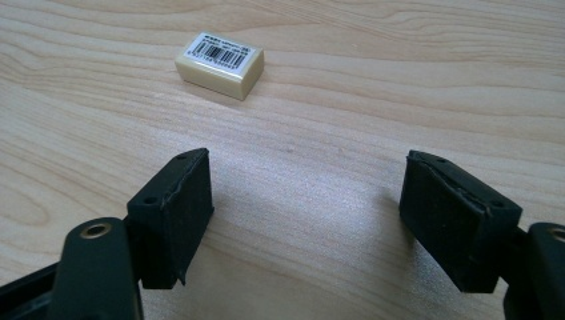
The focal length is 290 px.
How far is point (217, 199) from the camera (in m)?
0.106
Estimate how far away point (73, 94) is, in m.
0.130
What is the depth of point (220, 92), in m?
0.129
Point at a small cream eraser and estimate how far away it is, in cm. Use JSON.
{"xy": [219, 63], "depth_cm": 12.1}
